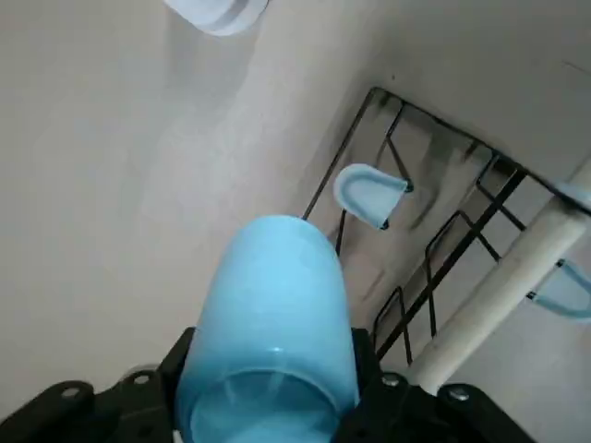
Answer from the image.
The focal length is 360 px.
* **the small light-blue plastic cup near (273, 324) camera depth (centimetres):** 10
* **estimated depth of point (95, 425) (centimetres):** 10
* **the small light-blue plastic cup near (273, 324) ↔ point (315, 125) distance (centimetres):** 21
* **farther object (point (259, 398) | point (410, 99)):** point (410, 99)
